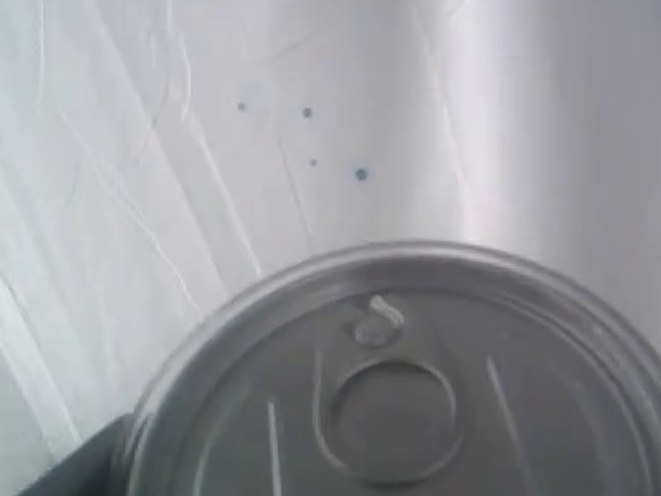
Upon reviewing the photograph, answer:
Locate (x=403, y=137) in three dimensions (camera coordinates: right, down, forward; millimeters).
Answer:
(52, -78, 556)

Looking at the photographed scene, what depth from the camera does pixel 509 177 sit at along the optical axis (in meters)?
0.532

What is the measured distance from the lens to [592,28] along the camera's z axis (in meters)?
0.470

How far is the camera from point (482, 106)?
52.1 centimetres

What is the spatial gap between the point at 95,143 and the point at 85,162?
0.074 ft

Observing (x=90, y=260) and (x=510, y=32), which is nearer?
(x=510, y=32)

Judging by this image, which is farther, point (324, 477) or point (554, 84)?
point (554, 84)

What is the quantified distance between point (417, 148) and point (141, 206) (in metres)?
0.247

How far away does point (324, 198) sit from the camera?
0.605 metres

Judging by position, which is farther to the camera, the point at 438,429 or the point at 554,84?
the point at 554,84

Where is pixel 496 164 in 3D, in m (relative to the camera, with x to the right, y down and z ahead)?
(0.113, -0.057, 0.533)

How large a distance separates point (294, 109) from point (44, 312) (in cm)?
34.6

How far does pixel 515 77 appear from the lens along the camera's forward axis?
503 mm

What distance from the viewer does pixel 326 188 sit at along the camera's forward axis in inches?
23.67

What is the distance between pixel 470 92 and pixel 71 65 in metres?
0.311

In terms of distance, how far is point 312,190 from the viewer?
606mm

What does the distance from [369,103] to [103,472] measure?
0.480m

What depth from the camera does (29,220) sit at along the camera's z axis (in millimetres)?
721

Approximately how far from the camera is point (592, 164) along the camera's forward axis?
19.81 inches

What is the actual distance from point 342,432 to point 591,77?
42.6 cm

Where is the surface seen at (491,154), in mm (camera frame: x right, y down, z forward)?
(110, -63, 532)

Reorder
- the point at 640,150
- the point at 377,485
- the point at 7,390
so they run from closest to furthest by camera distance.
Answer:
1. the point at 377,485
2. the point at 640,150
3. the point at 7,390

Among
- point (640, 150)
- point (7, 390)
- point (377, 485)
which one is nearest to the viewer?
point (377, 485)
